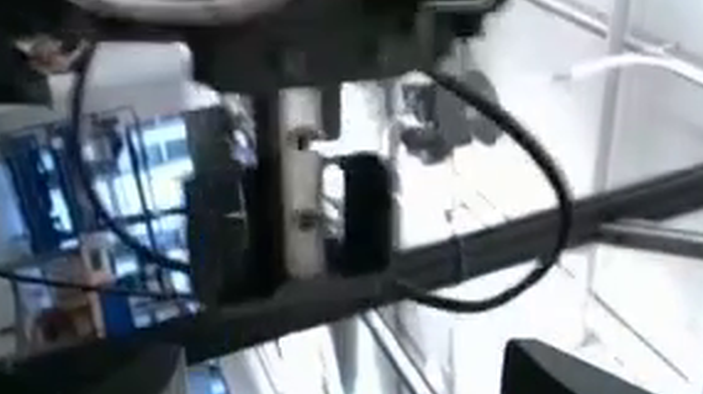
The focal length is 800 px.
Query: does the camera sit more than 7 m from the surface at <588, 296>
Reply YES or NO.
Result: NO.
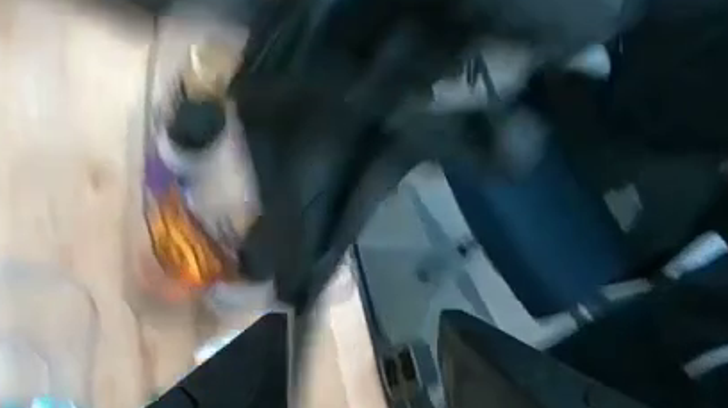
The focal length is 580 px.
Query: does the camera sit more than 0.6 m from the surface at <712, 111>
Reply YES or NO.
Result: YES.
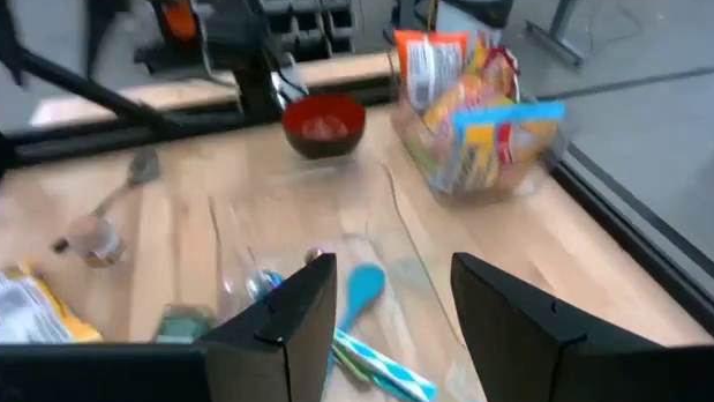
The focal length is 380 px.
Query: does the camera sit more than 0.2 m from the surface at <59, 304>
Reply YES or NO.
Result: YES.
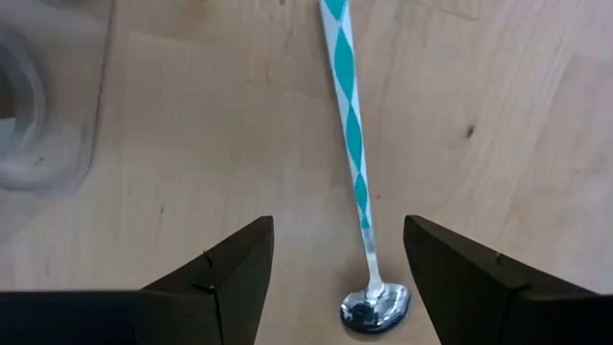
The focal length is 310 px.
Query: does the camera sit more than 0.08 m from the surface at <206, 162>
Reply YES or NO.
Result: YES.
